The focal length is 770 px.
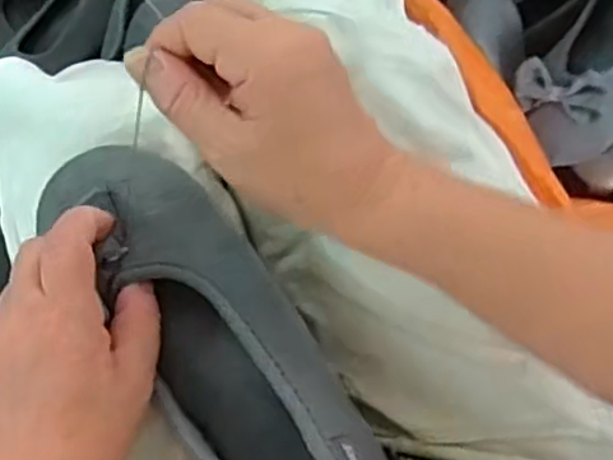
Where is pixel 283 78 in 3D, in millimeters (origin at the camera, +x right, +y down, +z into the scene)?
(-10, -61, 304)

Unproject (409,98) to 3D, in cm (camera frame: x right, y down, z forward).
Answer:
(5.2, -7.0, 41.2)

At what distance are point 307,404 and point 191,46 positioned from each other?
0.165m

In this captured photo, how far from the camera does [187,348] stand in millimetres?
395

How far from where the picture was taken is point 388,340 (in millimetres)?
421

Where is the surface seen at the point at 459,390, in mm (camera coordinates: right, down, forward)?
(74, 80, 417)

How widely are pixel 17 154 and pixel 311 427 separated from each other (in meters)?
0.232

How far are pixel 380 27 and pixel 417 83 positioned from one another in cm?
3.7

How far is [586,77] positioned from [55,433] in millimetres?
509

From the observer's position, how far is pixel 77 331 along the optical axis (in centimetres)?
32.4

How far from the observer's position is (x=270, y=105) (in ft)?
1.009

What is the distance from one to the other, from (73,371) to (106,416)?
2.4 centimetres

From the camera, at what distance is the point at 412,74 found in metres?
0.419

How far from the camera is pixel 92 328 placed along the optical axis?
1.081 feet

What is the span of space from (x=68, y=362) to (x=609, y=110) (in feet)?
1.642

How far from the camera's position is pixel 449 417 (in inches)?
16.39

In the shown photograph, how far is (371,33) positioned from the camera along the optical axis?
0.413 meters

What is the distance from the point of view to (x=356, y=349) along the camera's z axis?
1.416ft
